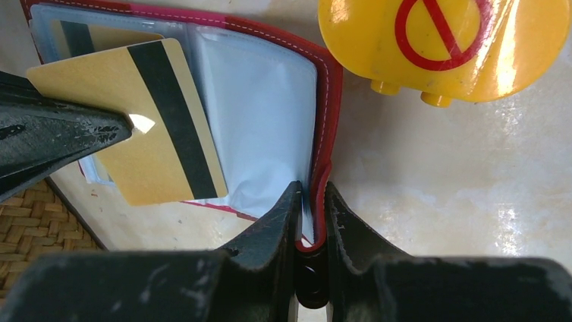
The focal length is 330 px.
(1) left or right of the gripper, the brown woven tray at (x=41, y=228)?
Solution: left
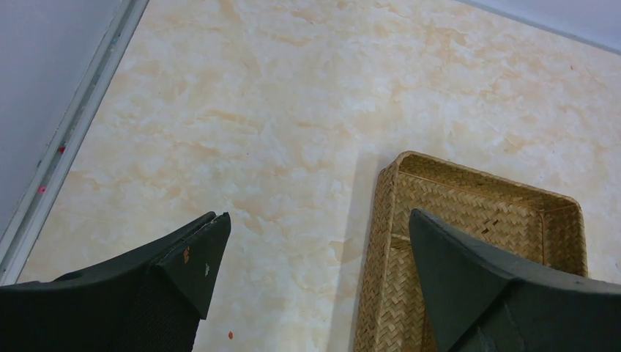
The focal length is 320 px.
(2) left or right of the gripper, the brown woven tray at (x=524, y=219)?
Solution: right
